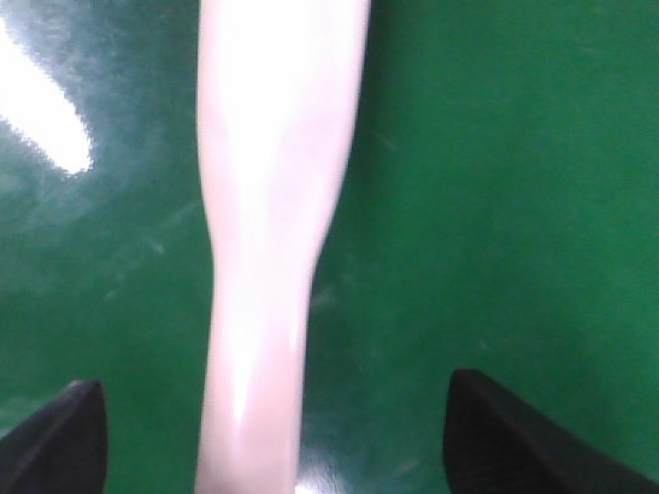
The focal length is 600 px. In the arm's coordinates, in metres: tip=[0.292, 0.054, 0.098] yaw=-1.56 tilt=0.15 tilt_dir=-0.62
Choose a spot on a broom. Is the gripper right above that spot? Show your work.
Broom: pixel (262, 300)
Where the gripper would land: (264, 365)
Gap right in the picture: about 0.000 m
Gap up in the picture: about 0.016 m
Picture right, in the arm's axes = (cos(yaw), sin(yaw)) = (cos(-1.56), sin(-1.56)) = (0.011, -1.000)
Picture up, in the arm's axes = (-sin(yaw), cos(yaw)) = (1.000, 0.011)
Move = gap right * picture right + gap up * picture up = 0.000 * (0.011, -1.000) + 0.016 * (1.000, 0.011) = (0.016, 0.000) m
New position = tip + move = (0.292, 0.054) + (0.016, 0.000) = (0.308, 0.054) m
Distance to move = sqrt(0.016^2 + 0.000^2) = 0.016 m
Lined up (within 0.02 m)? 0.016 < 0.02, so yes
